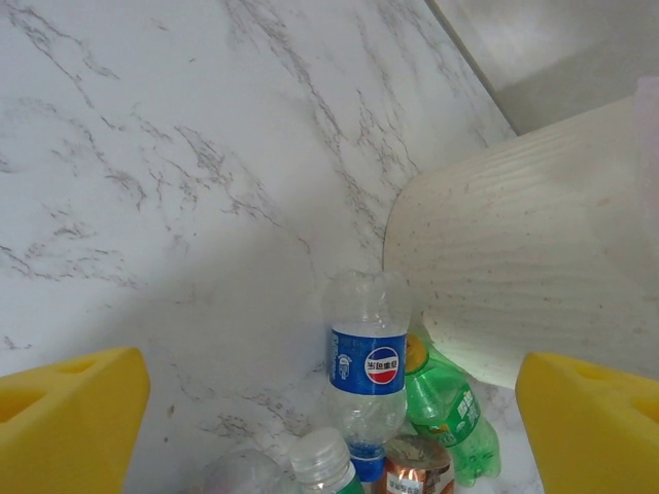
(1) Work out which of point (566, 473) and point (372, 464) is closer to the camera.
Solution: Point (566, 473) is closer to the camera.
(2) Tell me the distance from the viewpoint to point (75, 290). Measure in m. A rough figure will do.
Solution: The depth is 0.22 meters.
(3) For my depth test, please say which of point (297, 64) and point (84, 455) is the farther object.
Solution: point (297, 64)
